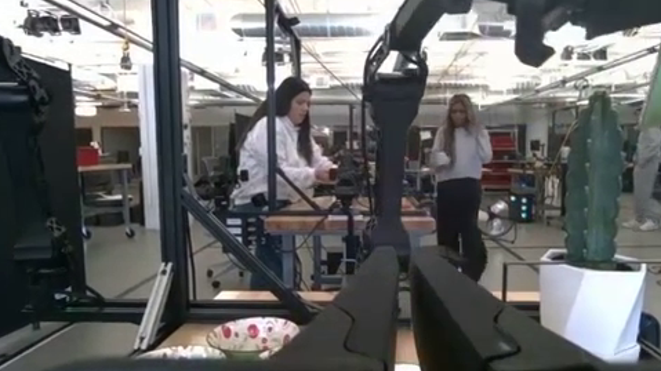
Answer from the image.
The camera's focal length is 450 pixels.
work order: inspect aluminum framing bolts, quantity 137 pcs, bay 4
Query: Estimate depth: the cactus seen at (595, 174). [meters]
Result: about 0.560 metres
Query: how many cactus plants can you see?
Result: just one
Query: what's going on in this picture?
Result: a robot's gripper points out over a workspace in a lab, with two long-haired people in light tops near a wooden table, a potted cactus on the right and a patterned bowl in front.
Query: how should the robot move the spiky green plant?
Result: hold it by the white pot and keep it upright, without squeezing the plant itself.
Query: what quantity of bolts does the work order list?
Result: 137 pcs
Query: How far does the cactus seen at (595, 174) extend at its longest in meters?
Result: about 0.218 metres
